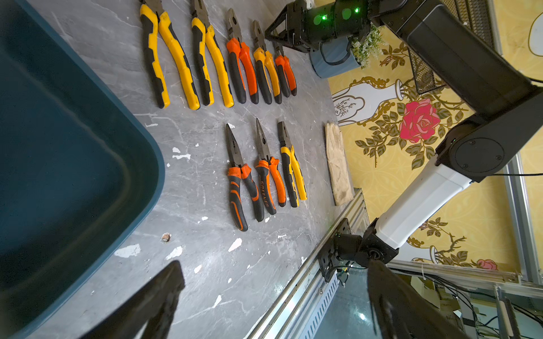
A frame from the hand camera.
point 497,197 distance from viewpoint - 55cm
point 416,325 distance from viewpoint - 6cm
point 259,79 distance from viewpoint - 38cm
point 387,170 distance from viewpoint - 70cm
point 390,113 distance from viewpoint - 65cm
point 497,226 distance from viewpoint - 56cm
